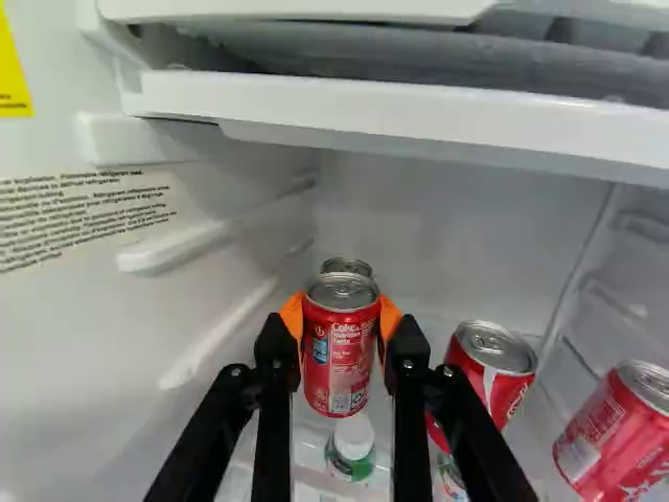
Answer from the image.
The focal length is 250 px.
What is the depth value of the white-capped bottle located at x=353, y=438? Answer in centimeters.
About 23.3 centimeters
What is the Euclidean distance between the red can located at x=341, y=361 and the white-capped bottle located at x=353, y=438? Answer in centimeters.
About 12.4 centimeters
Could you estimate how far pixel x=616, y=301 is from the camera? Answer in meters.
About 0.284 meters
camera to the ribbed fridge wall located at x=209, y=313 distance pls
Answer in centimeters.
About 18.7 centimeters
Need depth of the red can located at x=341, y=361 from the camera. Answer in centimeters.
About 16.2 centimeters
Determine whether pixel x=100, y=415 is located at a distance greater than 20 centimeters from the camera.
No
